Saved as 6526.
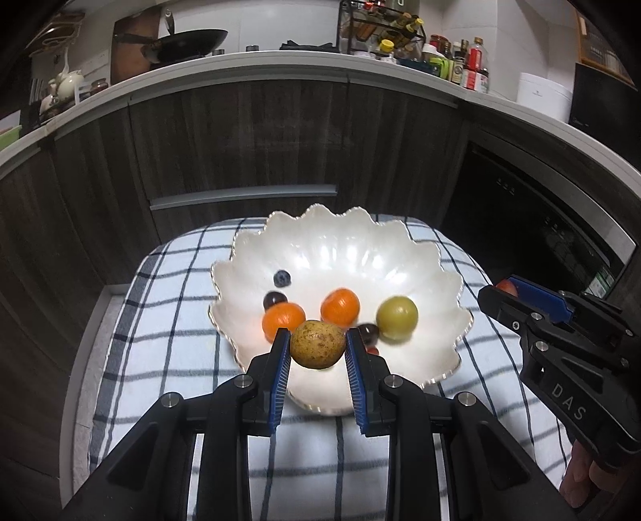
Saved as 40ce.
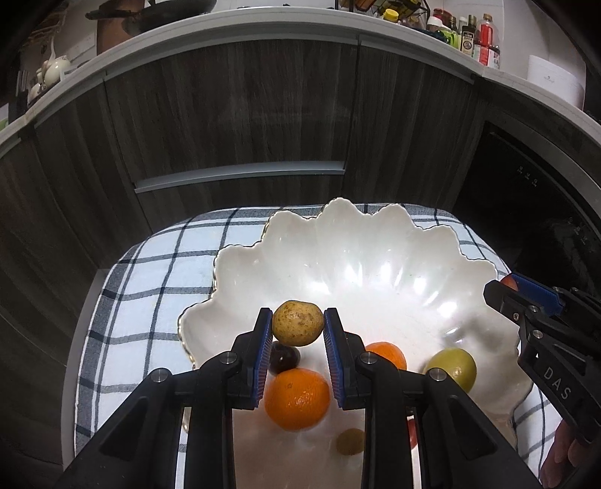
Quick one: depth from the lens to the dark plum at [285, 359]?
Roughly 16.2 cm.
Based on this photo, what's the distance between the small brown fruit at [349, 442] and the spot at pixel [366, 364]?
Just about 10.3 cm.
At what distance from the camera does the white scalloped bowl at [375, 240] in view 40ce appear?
I'd estimate 23.1 cm.
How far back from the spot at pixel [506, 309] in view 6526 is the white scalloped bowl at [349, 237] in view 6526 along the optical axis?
Around 24.8 cm deeper.
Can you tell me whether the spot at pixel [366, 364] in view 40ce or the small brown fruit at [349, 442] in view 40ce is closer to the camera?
The closer one is the spot at pixel [366, 364] in view 40ce.
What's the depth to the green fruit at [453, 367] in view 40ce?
Approximately 12.8 cm.
